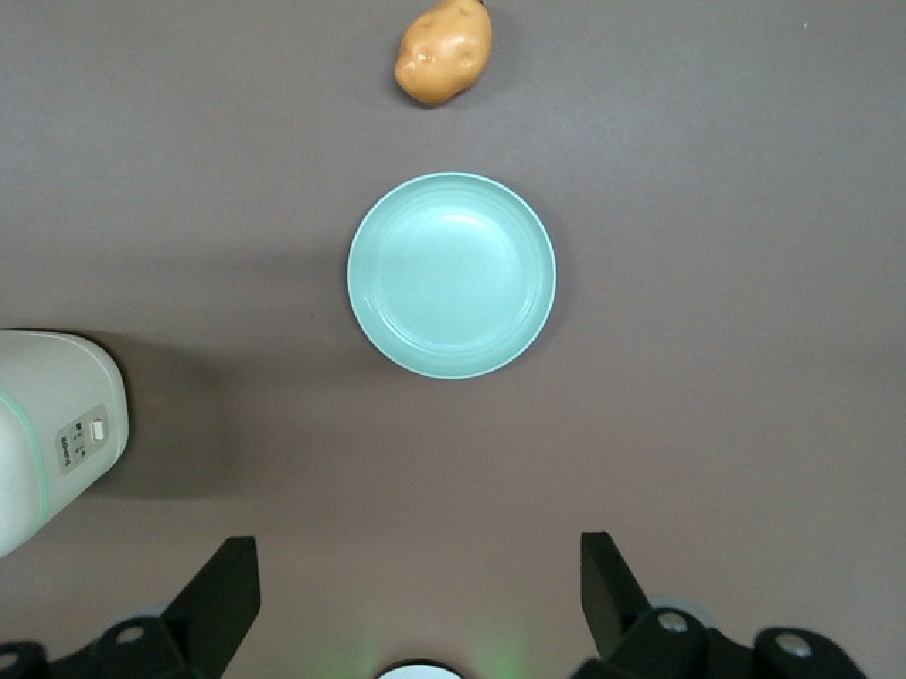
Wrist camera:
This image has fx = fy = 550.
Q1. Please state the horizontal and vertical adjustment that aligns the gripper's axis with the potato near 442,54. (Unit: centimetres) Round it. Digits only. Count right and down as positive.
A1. [-1, -25]

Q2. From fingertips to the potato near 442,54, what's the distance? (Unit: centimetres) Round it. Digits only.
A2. 41

